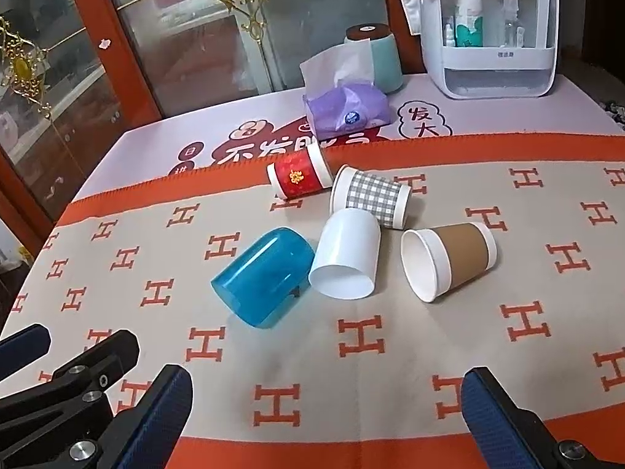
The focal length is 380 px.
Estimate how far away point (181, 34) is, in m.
0.717
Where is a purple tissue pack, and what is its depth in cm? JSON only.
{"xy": [348, 108], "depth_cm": 59.6}
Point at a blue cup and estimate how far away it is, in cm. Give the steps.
Pixel: (267, 277)
Opposite edges: (232, 311), (307, 242)
Span in the image = sqrt((307 - 232)^2 + (311 - 242)^2) = 102 px
Real span: about 11.2 cm
Distance from the camera = focal length * real span / span in the image = 380 * 11.2 / 102 = 41.7 cm
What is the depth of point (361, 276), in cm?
38.1
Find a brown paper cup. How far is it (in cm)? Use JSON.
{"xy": [440, 258], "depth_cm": 34.9}
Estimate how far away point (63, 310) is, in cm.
49.5
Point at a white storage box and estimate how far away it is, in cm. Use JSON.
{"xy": [492, 69], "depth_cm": 57.7}
